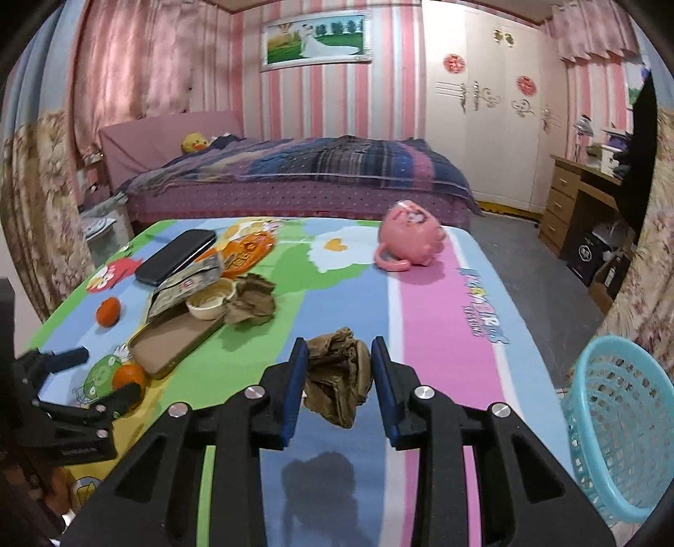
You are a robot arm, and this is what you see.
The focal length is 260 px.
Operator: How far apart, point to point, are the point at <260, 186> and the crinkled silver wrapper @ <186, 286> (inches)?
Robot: 38.5
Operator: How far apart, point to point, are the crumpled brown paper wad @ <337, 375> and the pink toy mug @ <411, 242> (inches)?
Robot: 9.6
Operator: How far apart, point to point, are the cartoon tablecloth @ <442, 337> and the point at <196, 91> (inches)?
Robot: 124.1
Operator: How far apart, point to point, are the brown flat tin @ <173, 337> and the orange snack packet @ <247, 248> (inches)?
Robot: 7.1
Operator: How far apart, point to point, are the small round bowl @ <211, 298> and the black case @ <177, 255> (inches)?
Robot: 6.2
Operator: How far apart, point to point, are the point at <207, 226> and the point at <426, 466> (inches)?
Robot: 21.2
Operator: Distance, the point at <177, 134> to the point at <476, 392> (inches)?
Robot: 106.4
